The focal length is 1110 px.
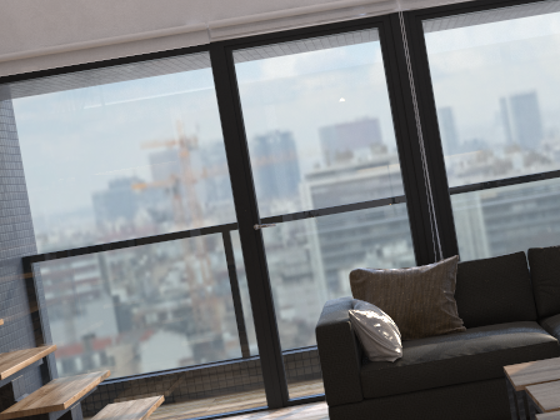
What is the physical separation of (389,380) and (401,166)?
5.27 ft

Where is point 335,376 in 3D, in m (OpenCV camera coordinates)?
(0.25, 0.73, 4.87)

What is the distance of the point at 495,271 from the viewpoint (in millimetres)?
5518

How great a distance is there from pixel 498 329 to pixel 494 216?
3.37ft

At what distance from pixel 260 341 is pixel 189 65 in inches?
61.8

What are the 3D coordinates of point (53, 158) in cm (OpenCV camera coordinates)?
(-123, -29, 626)

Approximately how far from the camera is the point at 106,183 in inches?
246

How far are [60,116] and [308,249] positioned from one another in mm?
1539

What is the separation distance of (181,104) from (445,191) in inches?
60.3

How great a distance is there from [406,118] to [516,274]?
1108 mm

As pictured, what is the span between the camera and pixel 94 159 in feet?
20.5

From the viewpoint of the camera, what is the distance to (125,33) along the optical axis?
6.14 metres

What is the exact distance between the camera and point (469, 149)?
6.07m

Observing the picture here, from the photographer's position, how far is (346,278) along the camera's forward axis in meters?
6.16

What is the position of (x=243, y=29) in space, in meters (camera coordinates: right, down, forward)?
(-0.20, -0.98, 6.07)

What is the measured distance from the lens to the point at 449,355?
485cm

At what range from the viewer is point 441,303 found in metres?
5.35

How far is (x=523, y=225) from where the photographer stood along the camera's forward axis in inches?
239
